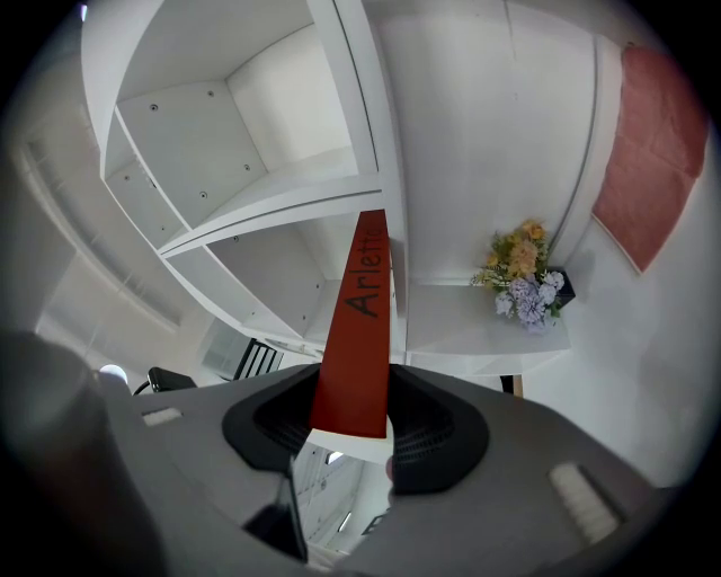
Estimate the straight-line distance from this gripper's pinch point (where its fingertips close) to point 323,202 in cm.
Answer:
13.5

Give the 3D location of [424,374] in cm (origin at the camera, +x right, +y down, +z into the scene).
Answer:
(3.2, 4.4, 7.6)

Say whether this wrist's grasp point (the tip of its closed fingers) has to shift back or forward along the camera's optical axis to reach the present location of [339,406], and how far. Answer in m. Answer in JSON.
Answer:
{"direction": "back", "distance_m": 0.030}

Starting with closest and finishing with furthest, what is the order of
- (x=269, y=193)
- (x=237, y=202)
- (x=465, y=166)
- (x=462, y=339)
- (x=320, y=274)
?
(x=269, y=193) < (x=237, y=202) < (x=465, y=166) < (x=462, y=339) < (x=320, y=274)

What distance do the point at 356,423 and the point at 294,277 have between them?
0.471 meters

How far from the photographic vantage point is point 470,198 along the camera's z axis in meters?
0.317

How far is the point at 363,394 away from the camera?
0.079 metres

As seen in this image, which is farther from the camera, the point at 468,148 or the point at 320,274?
the point at 320,274

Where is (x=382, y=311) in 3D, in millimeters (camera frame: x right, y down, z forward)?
(15, 17, 110)

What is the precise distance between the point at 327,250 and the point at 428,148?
0.398 m

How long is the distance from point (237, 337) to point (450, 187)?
4463mm

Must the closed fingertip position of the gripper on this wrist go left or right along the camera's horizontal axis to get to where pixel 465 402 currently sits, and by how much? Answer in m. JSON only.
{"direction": "right", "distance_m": 0.046}

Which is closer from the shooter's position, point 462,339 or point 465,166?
point 465,166

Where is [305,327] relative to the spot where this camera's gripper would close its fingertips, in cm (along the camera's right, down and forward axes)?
(-17.0, 8.5, 43.6)

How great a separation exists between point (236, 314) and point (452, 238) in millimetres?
807

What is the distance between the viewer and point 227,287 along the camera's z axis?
55.9cm

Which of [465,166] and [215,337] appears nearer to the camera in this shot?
[465,166]

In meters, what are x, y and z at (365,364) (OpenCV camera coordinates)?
(0.004, 0.045, 0.091)

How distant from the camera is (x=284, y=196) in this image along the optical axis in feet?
0.471

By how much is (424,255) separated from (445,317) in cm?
19.1

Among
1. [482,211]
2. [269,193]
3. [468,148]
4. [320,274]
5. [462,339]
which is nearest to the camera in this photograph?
[269,193]

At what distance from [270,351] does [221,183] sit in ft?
10.161

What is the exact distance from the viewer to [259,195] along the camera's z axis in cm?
17.5

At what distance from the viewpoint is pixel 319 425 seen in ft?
0.228

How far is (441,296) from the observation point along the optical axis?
0.500m

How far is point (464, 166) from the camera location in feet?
0.879

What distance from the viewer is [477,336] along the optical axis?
0.397 m
